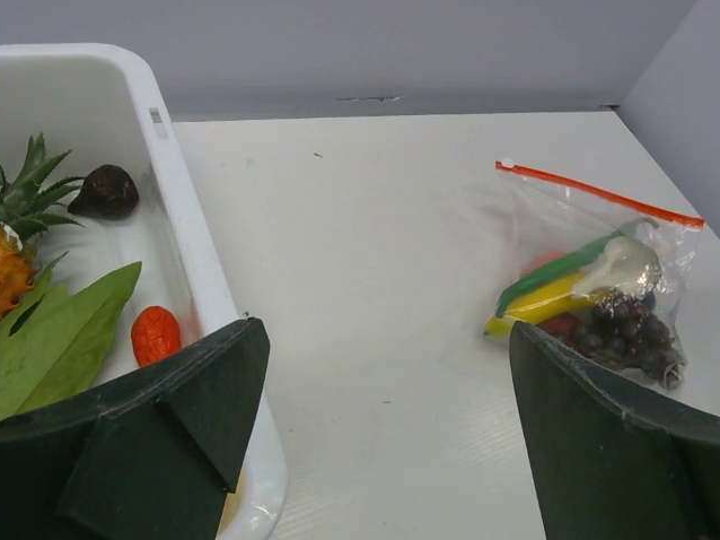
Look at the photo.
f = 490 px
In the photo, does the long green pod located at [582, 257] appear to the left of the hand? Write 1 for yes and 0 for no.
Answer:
0
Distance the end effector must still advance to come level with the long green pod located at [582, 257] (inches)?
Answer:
10.1
